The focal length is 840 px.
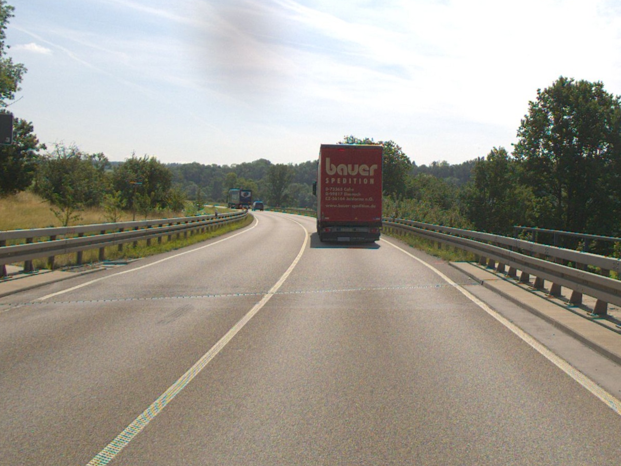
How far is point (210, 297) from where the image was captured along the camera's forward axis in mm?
14740

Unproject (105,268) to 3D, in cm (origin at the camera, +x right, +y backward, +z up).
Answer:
(-484, -2046, -78)

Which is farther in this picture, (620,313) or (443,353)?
(620,313)

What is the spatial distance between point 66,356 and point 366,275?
10.7m

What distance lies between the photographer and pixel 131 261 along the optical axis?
22574 millimetres

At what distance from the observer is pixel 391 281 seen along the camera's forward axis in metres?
17.6

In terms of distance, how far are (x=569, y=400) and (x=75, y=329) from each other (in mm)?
6524

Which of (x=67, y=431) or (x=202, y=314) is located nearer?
(x=67, y=431)

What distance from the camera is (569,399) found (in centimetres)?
659

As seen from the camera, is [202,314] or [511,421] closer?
[511,421]

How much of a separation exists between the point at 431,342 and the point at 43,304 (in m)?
6.99

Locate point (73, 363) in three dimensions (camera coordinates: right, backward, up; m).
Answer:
(-2.32, -8.56, -1.22)

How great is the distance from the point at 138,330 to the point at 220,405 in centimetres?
431

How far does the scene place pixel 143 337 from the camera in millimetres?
10151

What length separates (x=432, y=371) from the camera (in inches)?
312

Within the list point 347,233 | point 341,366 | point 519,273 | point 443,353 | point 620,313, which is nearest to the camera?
point 341,366

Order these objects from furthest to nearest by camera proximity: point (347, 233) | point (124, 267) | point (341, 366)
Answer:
point (347, 233), point (124, 267), point (341, 366)

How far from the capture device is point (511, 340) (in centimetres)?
976

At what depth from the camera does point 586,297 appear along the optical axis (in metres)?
13.9

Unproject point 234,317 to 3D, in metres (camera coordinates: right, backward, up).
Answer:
(-1.06, -11.96, -1.13)

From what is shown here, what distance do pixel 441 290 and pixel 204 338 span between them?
6.83 m

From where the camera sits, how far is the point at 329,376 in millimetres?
7782

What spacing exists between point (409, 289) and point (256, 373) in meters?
8.65
